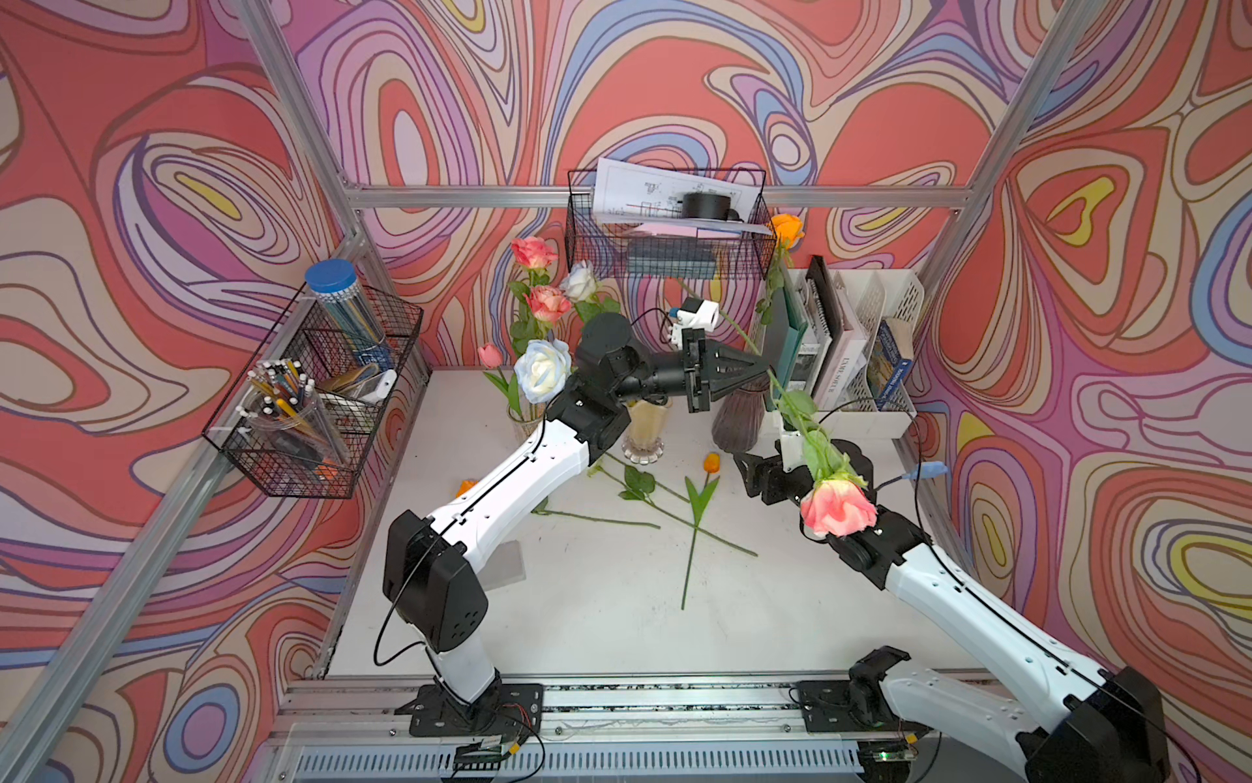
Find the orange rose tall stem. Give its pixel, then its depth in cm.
(788, 231), 87.6 cm
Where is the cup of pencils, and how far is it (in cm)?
(283, 404), 58.4 cm
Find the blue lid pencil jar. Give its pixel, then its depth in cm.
(334, 282), 71.5 cm
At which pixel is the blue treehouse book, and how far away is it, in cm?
(887, 370), 102.7 cm
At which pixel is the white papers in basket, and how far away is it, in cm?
(625, 193), 87.7 cm
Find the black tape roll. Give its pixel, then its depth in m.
(714, 207), 0.837 m
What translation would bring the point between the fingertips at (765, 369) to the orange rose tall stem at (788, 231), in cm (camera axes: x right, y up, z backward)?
12.4, 27.9, -29.1
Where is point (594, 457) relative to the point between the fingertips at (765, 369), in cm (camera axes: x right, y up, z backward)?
-20.9, -10.7, 1.3
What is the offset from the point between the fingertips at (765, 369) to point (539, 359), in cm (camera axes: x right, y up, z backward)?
-28.3, 1.6, -3.4
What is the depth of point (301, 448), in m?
0.682
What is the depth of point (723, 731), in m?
0.736
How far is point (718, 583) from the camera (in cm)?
88.1
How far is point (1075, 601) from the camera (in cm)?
73.1
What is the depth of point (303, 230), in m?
0.822
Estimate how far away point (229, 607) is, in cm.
66.8
